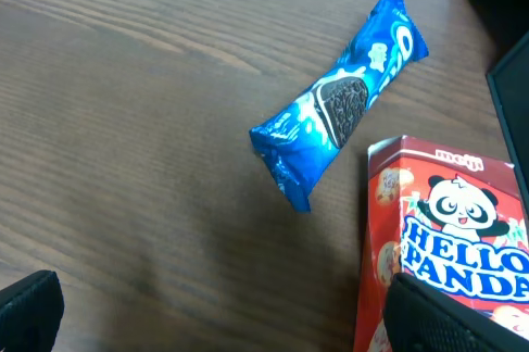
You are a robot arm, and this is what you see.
The Hello Panda box at (446, 235) sits on which side of the fingers, left or right?
Answer:
Right.
my fingertips and the blue packet at (299, 139), less than 6 inches apart? Yes or no?
Answer:
Yes.
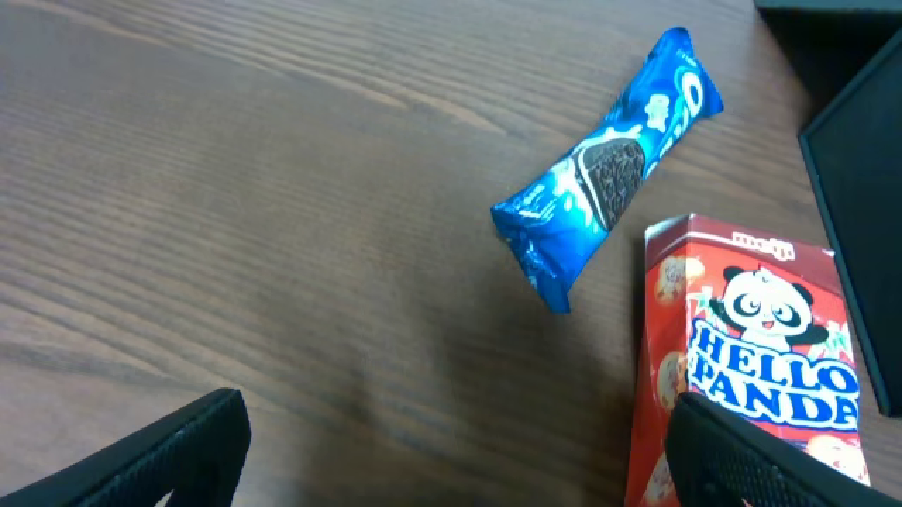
The blue packet at (555, 220) sits on which side of the fingers, left or right?
Answer:
Right.
my fingertips and the Hello Panda box at (747, 342), less than 3 inches apart? Yes or no?
Answer:
No.
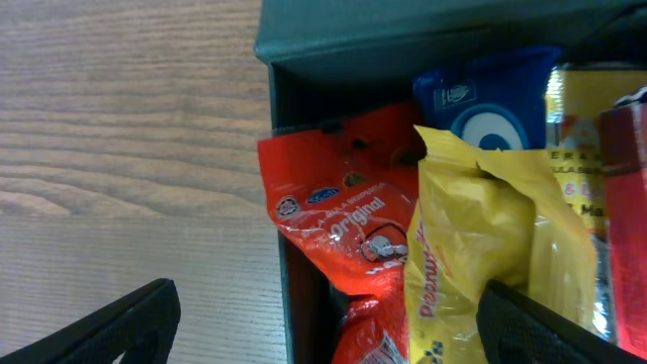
The yellow packet at (497, 231) sits on which side of the fingers, left or right?
Answer:
Right.
